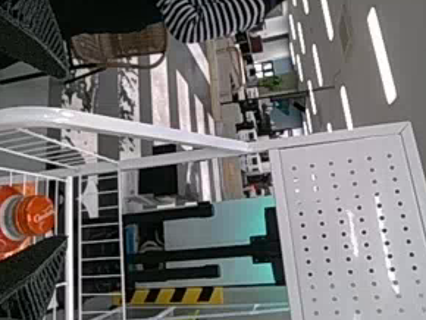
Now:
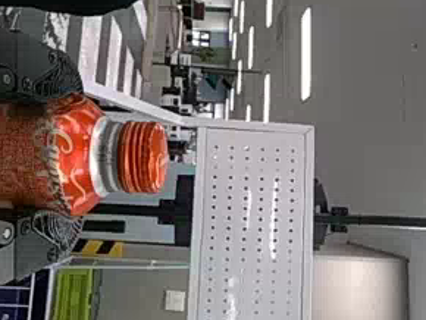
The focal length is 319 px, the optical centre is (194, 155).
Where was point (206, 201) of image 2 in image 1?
[294, 232]
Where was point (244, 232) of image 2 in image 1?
[349, 263]
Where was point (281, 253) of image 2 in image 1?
[405, 284]
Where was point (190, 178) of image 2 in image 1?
[274, 209]
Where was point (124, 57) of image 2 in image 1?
[193, 104]
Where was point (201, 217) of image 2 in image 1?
[293, 252]
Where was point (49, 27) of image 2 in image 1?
[122, 93]
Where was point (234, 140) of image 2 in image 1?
[313, 156]
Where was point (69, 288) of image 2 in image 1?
out of view
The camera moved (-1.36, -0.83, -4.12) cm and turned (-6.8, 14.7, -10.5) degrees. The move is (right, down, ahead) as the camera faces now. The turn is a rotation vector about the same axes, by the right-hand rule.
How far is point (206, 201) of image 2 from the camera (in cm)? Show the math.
Match in image 1: (294, 232)
Lens distortion: small
With the camera's turn undone = (294, 232) rotated by (6.8, -14.7, 10.5) degrees = (197, 199)
Shift in x = 197 − 206 = -9 px, too small to triangulate
Depth ≈ 50.7 cm
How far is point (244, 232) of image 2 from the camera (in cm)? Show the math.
Match in image 1: (349, 263)
Lens distortion: small
With the camera's turn undone = (349, 263) rotated by (6.8, -14.7, 10.5) degrees = (238, 232)
Shift in x = 238 − 244 = -6 px, too small to triangulate
Depth ≈ 50.3 cm
